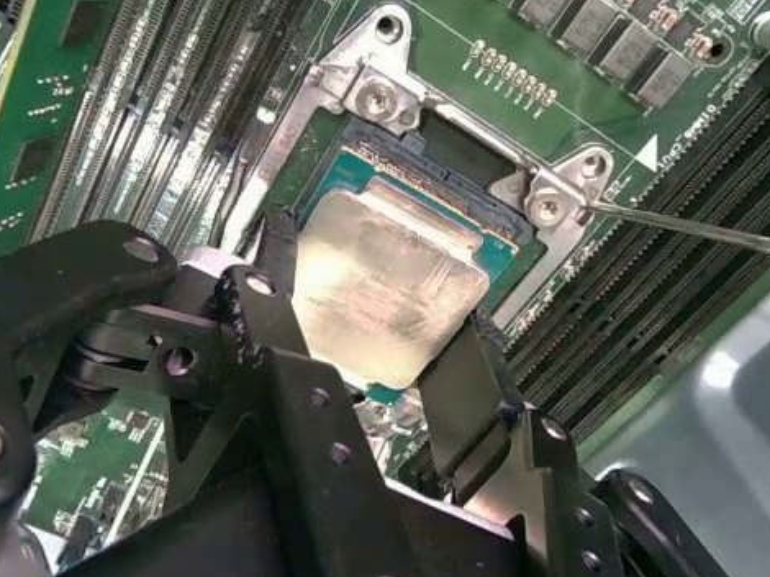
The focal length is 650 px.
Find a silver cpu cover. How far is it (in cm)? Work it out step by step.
Location: (389, 277)
Opposite edges: (300, 244), (454, 330)
Size in pixels = sqrt((454 - 300)**2 + (330 - 244)**2) = 176 px
True size ~ 4.0 cm
Depth = focal length * true size / size in pixels = 650 * 4.0 / 176 = 14.8 cm
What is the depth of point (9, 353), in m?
0.072
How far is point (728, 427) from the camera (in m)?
0.163
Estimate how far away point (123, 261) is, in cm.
9.9
